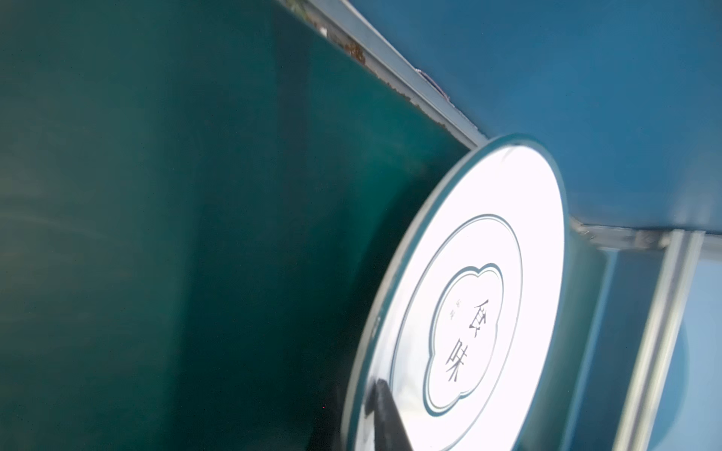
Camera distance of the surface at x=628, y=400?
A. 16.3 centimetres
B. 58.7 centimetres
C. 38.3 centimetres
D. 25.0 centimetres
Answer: C. 38.3 centimetres
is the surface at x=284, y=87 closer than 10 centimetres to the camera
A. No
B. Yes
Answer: B. Yes
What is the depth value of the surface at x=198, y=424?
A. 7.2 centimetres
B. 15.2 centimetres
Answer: A. 7.2 centimetres
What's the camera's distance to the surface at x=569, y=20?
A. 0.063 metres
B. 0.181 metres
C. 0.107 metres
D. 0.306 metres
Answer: C. 0.107 metres
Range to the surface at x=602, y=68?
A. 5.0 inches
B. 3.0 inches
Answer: A. 5.0 inches
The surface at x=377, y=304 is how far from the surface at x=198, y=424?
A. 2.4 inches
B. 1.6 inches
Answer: A. 2.4 inches
